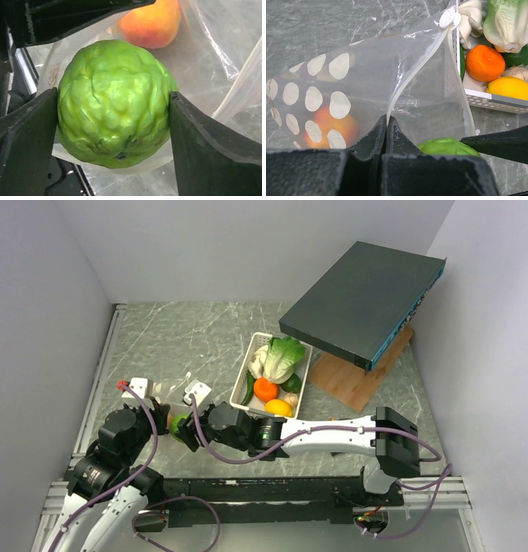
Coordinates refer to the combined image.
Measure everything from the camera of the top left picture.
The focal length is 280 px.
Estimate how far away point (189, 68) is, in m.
0.356
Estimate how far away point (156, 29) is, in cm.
30.9
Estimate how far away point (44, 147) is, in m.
0.119
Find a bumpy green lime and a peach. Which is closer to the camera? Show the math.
Bumpy green lime: pixel (113, 114), depth ≈ 12.2 cm
Peach: pixel (152, 21), depth ≈ 30.3 cm
Depths: 12.2 < 30.3
Closer to the camera: bumpy green lime
